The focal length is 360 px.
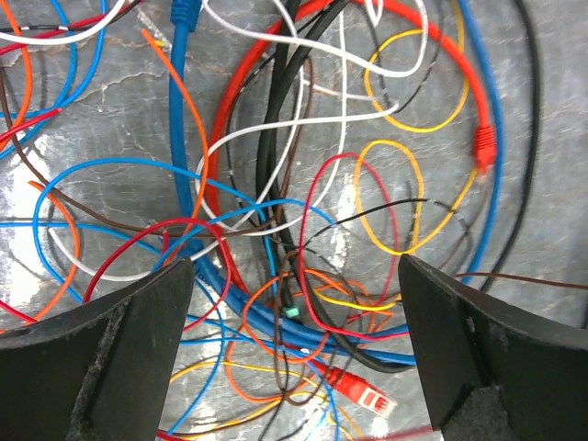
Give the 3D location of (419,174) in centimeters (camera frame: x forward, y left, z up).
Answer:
(25.0, -8.3, 3.3)

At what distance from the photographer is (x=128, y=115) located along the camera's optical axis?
165 millimetres

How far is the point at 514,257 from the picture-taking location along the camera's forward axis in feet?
1.040

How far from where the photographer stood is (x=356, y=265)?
0.788ft

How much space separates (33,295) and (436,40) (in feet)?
0.889

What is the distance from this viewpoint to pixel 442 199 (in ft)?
0.868

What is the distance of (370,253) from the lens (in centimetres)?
24.3

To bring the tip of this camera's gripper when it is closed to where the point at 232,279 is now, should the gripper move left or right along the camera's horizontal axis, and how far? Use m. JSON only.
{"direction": "left", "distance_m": 0.035}

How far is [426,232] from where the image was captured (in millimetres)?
264

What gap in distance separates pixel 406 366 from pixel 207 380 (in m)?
0.138

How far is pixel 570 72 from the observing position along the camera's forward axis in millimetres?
301

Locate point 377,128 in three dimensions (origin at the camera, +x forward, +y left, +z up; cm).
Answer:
(22.7, -4.9, 5.9)

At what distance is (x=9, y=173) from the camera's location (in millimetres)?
150

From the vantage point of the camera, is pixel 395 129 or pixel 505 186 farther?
pixel 505 186

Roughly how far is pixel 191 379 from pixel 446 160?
0.222 m

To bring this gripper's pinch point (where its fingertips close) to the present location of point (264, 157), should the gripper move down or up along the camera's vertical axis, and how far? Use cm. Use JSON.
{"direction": "up", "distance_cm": 5.2}

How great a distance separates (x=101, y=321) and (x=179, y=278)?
0.163ft

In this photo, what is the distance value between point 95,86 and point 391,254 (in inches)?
7.85

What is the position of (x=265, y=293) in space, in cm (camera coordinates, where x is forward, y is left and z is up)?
(21.3, 2.0, -4.2)

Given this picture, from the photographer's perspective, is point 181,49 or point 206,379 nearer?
point 181,49

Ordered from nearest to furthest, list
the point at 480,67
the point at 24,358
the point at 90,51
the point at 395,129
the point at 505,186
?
1. the point at 24,358
2. the point at 90,51
3. the point at 395,129
4. the point at 480,67
5. the point at 505,186

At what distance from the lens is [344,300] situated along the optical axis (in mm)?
240

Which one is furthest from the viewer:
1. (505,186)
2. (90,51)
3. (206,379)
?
(505,186)

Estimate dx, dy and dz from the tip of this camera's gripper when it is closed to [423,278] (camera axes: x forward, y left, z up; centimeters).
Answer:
(-2.8, -4.3, -0.1)

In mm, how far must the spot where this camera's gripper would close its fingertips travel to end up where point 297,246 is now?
56

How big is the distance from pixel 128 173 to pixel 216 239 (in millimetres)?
52

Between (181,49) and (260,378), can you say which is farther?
(260,378)
